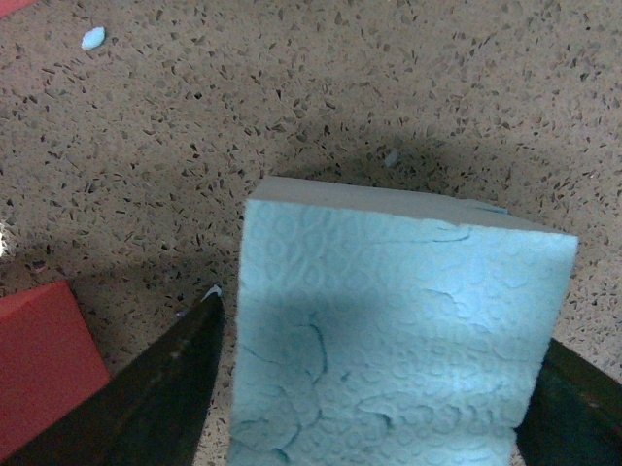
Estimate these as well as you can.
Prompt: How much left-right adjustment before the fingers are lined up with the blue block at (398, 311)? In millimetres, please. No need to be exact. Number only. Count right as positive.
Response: 6

